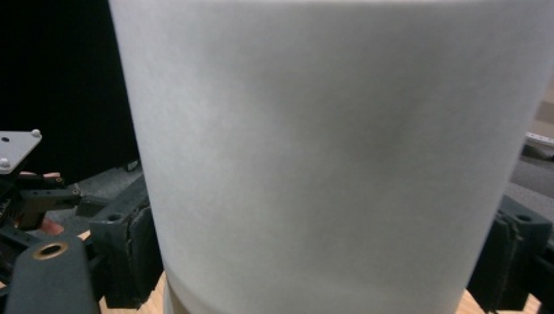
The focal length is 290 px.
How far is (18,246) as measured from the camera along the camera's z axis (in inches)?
8.53

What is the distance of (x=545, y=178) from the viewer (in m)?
1.377

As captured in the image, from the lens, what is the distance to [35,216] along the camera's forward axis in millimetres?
276

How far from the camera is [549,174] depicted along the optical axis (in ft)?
4.589

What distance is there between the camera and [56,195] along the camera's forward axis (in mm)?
275

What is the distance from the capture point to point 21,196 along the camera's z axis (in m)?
0.253
